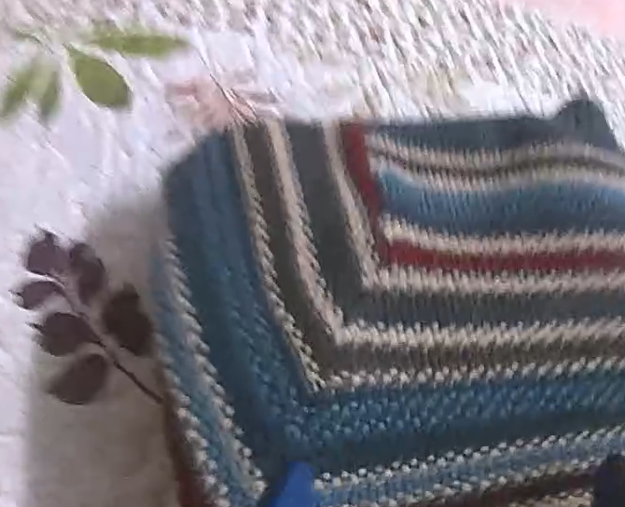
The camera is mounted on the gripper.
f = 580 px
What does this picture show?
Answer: A striped knitted item in blue, grey, cream and red lies on a pale textured fabric printed with leaves.
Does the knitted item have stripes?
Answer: Yes, the knitted item is striped.
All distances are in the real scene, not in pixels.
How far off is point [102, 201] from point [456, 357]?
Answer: Roughly 193 millimetres.
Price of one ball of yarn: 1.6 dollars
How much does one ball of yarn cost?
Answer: 1.6 dollars
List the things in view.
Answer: Striped knitted item, leaf-patterned fabric, blue tips at the bottom edge
